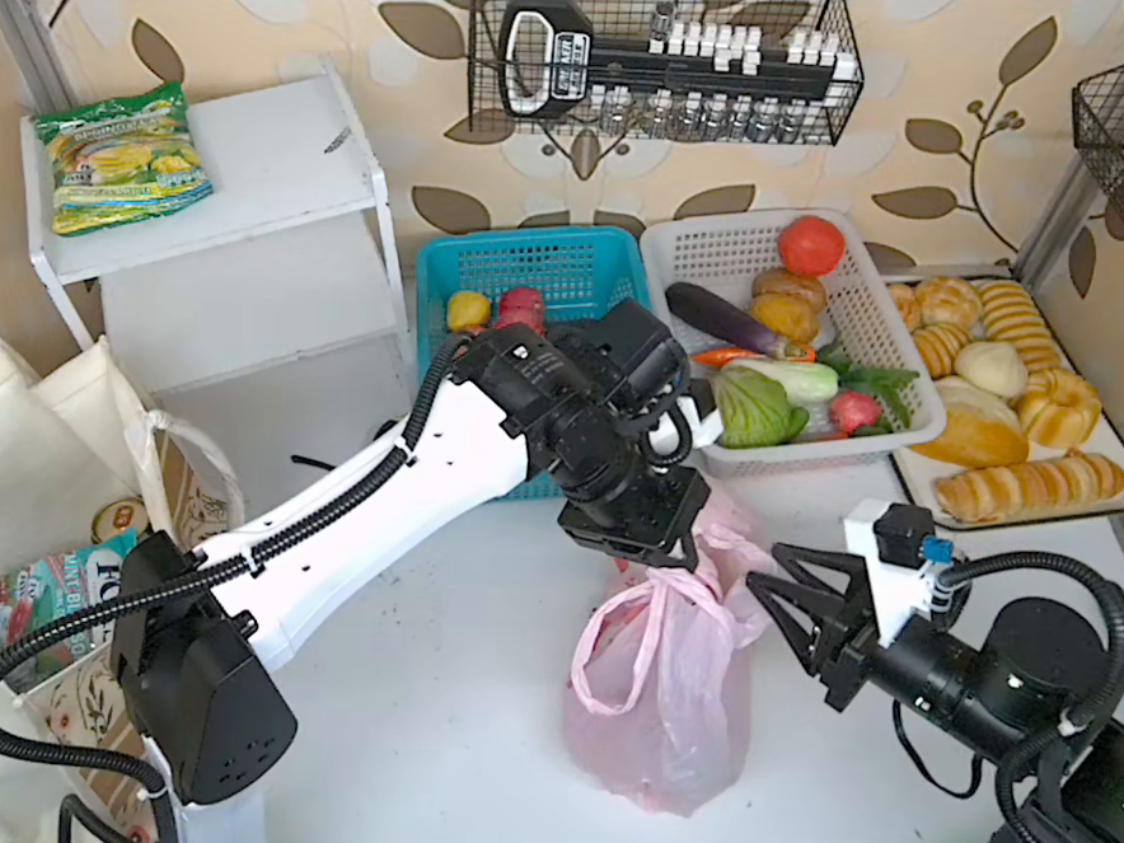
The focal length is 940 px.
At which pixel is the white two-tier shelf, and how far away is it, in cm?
(192, 235), 80.4 cm
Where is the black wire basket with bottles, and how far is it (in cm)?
(580, 33), 82.7 cm
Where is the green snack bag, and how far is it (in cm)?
(122, 160), 80.7 cm
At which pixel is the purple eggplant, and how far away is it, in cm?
(743, 329), 110.9 cm
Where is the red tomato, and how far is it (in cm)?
(810, 246), 111.2 cm
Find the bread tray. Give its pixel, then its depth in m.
(1026, 436), 1.032 m
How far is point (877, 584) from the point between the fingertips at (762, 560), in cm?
10.9
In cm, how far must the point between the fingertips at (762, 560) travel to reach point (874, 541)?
11.7
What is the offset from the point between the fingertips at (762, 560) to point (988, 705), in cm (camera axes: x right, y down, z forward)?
9.9, 5.7, -13.8
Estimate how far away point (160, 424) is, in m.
0.734
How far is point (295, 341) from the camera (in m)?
0.942
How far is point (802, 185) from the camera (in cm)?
115.5
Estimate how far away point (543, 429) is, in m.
0.520
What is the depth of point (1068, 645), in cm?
52.8
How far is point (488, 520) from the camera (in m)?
0.540
